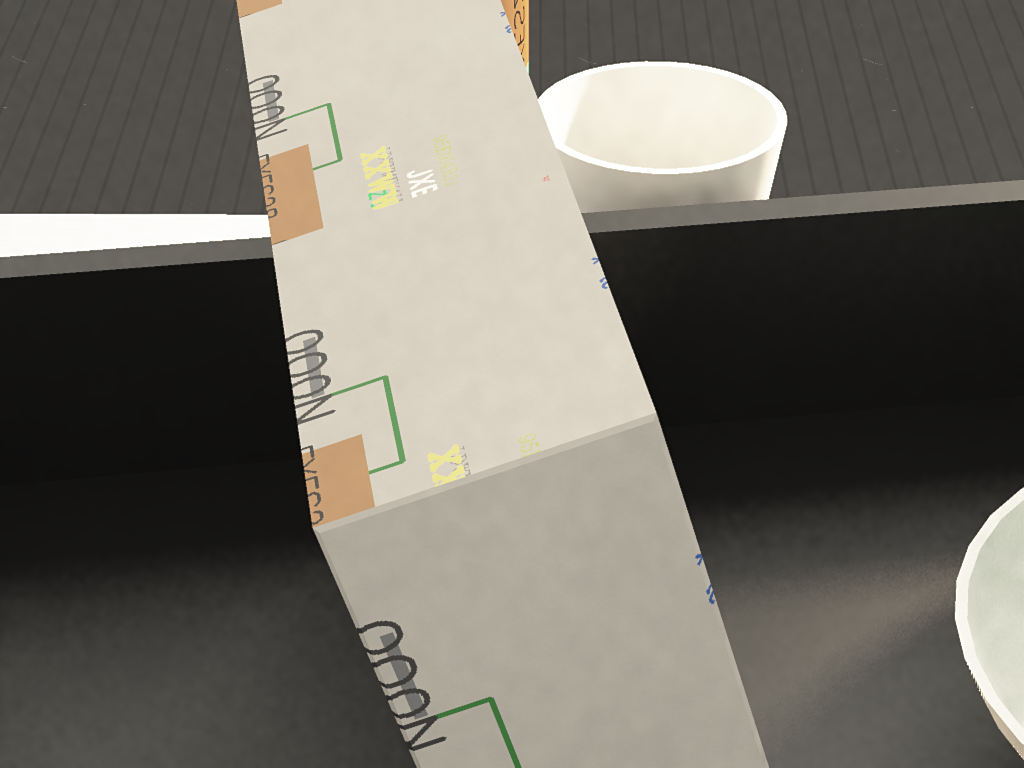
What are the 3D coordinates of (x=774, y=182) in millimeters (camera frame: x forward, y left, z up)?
(2662, -293, 225)

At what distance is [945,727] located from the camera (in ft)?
2.071

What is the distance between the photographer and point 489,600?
38.2 cm

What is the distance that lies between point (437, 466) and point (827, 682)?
0.298 metres

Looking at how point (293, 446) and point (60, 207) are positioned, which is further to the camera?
point (60, 207)

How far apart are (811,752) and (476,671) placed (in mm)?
253

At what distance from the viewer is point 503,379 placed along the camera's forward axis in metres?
0.387

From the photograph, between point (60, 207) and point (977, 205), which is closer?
point (977, 205)

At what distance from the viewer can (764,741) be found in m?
0.627

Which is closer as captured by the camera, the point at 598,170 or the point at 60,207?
the point at 598,170

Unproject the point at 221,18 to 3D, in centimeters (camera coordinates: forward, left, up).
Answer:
(304.4, 37.1, 46.6)

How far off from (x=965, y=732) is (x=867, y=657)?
3.8 cm

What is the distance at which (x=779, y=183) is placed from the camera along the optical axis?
2.660 meters

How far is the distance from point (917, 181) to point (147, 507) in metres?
2.043

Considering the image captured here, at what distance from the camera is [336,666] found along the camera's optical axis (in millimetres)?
653

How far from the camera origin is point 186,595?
0.680 metres

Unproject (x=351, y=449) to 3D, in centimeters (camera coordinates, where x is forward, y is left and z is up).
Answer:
(38.4, 2.6, -1.1)

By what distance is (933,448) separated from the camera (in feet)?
2.436

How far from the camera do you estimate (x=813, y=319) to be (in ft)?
2.427

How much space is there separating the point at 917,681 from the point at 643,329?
14.7cm

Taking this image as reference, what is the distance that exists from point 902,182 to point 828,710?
2.078 m
